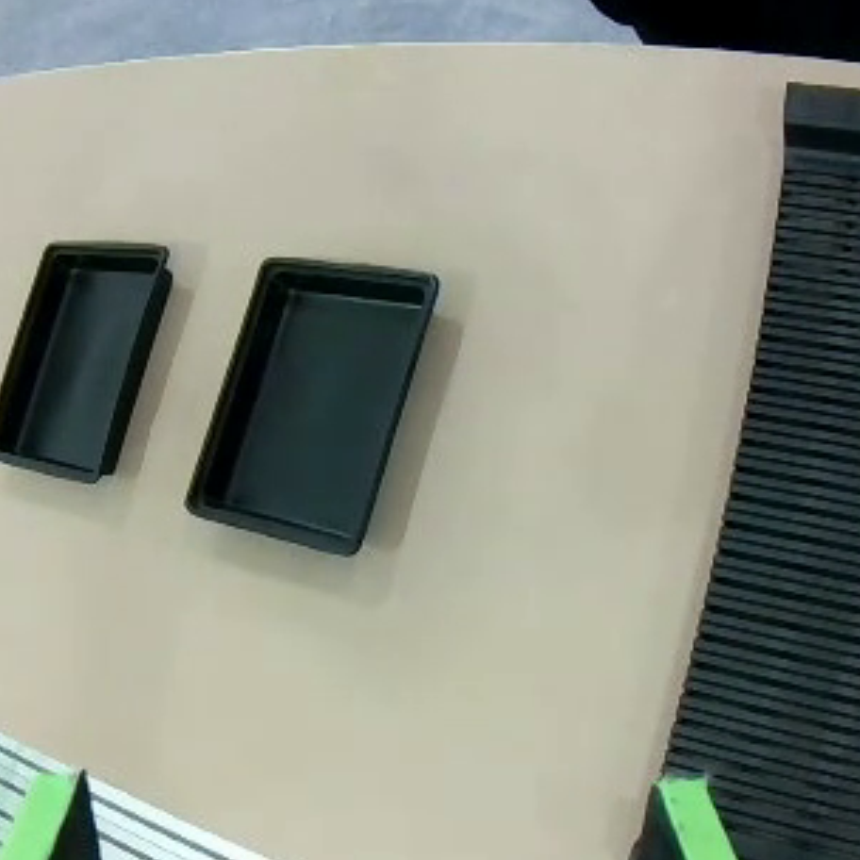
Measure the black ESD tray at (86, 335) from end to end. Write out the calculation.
Physical size ≈ 19.2 cm
Edges: (43, 471), (114, 244)
Size in the image = √((114 - 43)² + (471 - 244)²) = 238 px
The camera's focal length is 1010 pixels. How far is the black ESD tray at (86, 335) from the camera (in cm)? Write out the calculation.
Depth = focal length × physical size / size in the image = 1010 × 19.2 / 238 = 81.5 cm
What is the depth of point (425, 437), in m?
0.652
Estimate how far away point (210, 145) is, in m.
0.789
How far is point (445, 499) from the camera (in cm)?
63.6
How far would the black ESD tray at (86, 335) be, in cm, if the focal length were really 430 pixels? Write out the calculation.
Depth = focal length × physical size / size in the image = 430 × 19.2 / 238 = 34.7 cm
